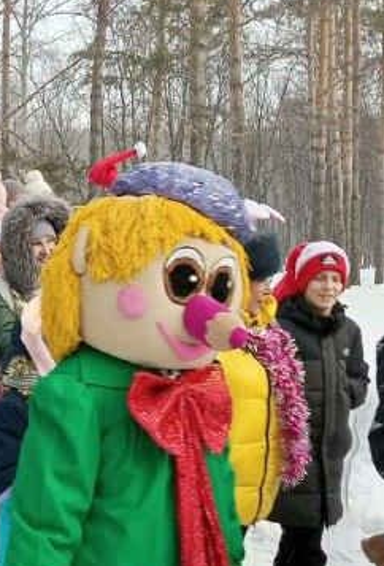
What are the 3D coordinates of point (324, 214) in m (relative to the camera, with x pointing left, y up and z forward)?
(-2.47, 1.26, 17.73)

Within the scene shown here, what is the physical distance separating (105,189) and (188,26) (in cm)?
1188

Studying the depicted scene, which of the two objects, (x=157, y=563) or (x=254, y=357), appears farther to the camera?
(x=254, y=357)

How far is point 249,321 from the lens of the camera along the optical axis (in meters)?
3.37

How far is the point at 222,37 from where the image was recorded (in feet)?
49.1

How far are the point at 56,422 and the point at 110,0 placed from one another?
16.7 meters

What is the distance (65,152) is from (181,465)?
44.3ft

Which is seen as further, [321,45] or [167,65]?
[321,45]

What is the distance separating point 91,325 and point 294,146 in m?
30.2

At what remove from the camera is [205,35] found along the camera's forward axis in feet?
43.8

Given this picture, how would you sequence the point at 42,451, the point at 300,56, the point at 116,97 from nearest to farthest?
the point at 42,451 < the point at 300,56 < the point at 116,97

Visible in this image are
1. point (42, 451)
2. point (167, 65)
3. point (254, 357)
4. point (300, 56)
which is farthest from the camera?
point (300, 56)

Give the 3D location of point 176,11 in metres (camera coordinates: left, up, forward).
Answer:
(0.23, 3.87, 13.71)

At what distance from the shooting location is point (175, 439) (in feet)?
6.88

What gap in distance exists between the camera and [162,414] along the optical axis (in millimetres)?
2080

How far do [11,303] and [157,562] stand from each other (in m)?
2.30

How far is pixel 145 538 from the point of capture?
6.78 feet

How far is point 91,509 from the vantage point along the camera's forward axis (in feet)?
6.85

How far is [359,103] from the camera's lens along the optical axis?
30634mm

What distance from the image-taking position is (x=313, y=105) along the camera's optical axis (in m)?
18.9

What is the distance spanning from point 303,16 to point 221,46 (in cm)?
281

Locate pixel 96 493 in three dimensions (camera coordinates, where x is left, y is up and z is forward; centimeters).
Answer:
(22, -49, 210)
